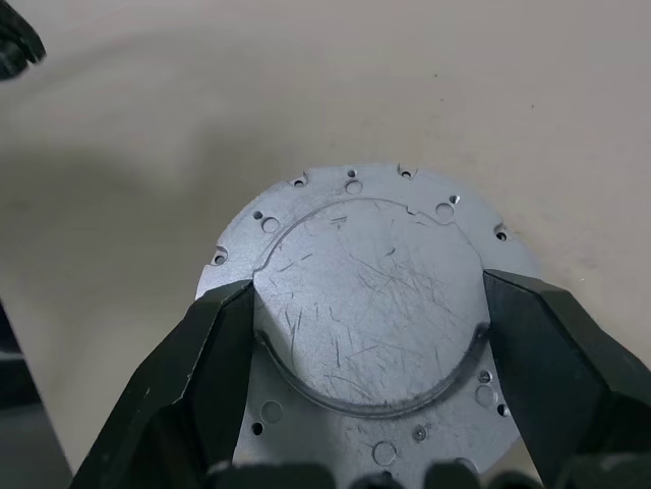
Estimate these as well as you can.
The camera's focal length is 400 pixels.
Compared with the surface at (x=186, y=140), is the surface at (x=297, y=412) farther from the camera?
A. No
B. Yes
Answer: A
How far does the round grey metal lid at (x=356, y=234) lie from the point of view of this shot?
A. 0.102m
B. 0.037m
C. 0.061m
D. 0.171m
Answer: A
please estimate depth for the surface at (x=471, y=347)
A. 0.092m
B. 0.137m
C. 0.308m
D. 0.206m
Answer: A
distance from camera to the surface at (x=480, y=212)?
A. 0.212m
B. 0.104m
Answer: B
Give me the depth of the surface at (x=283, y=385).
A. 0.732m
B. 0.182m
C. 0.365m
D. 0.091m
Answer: D
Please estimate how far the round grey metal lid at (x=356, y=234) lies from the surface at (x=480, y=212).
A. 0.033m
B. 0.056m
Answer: A
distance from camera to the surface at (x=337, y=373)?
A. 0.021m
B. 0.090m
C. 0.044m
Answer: B
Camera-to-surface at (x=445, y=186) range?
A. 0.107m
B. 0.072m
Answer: A
